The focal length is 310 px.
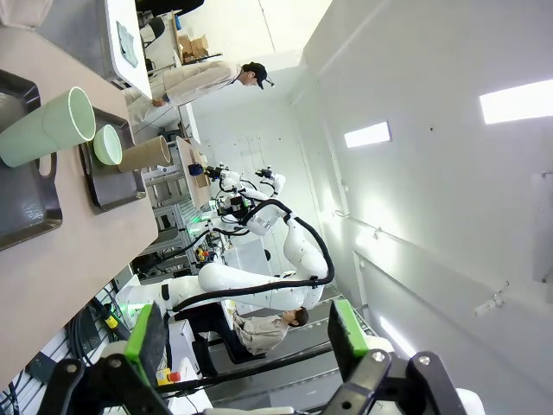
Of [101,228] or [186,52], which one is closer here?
[101,228]

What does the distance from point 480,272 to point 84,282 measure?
224.2 centimetres

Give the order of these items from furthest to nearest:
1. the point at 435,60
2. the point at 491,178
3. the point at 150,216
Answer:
the point at 435,60 → the point at 491,178 → the point at 150,216

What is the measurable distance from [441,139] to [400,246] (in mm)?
1305

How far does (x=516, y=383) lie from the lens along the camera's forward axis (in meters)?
1.418

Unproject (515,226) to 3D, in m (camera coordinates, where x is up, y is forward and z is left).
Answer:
(-0.075, 1.421, -1.417)

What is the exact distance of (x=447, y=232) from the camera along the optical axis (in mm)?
2152

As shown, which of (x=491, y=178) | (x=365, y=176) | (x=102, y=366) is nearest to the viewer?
(x=102, y=366)

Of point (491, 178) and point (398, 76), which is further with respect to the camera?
point (398, 76)

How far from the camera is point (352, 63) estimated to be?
2919 mm

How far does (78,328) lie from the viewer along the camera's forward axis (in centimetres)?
64.8

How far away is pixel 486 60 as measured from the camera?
130.9cm

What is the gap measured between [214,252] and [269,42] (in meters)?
3.040

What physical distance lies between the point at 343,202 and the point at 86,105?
4071 mm

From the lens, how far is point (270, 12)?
3.807 meters

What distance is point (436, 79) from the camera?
5.935 ft

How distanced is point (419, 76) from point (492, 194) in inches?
39.78

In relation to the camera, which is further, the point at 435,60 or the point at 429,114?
the point at 429,114

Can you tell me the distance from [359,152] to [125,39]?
9.153 feet

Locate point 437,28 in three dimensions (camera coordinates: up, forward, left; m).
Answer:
(1.218, 1.597, -1.100)

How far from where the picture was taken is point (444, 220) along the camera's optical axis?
2.159m

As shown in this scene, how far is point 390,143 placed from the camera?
2698mm

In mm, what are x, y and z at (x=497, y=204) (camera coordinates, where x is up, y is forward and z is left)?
(57, 1548, -1372)
